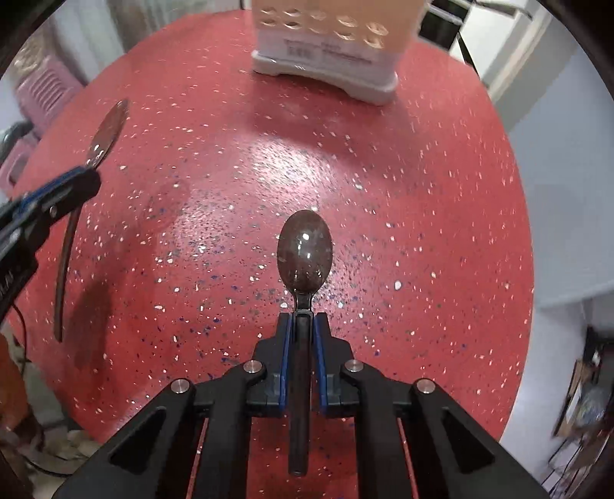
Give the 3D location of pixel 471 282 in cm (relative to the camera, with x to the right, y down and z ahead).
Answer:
(13.4, 1.6, 14.9)

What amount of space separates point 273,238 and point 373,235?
0.067 m

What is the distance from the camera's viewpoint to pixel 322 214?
0.514 feet

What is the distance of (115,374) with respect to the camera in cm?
11.8

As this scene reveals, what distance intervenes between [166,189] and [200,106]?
10.4 centimetres

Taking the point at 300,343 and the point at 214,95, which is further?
the point at 214,95

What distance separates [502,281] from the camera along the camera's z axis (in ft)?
0.491

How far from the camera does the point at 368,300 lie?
14.3 cm

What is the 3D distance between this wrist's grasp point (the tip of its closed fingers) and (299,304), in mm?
13

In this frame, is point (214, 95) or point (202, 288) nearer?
point (202, 288)

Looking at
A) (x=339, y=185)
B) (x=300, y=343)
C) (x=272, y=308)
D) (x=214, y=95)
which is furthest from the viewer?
(x=214, y=95)

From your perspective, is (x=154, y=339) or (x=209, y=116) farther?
(x=209, y=116)

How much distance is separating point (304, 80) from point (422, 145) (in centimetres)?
14.2

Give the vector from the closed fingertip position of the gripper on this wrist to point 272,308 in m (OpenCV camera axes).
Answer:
(-0.018, -0.009, 0.010)

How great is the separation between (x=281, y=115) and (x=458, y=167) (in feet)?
0.576

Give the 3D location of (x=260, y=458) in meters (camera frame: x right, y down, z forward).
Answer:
(-0.026, 0.128, 0.113)

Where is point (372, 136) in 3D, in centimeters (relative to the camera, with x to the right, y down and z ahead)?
(6.3, -11.1, 18.1)

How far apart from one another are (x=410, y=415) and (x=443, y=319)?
0.103 meters

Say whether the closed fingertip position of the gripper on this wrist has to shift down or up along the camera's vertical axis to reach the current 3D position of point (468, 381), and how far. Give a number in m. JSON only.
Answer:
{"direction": "down", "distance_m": 0.054}

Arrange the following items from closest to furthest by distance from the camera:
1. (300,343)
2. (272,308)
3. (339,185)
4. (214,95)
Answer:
1. (300,343)
2. (272,308)
3. (339,185)
4. (214,95)

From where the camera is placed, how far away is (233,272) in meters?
0.143

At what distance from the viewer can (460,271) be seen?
0.495 ft

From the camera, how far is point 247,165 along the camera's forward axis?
6.50 inches

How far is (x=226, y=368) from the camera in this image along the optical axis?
12.7 cm

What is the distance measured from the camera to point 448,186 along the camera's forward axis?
0.563 ft

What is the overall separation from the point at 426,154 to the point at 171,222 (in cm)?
22.3

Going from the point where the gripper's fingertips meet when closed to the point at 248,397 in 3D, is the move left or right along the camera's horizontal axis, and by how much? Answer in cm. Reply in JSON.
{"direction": "left", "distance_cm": 1.9}
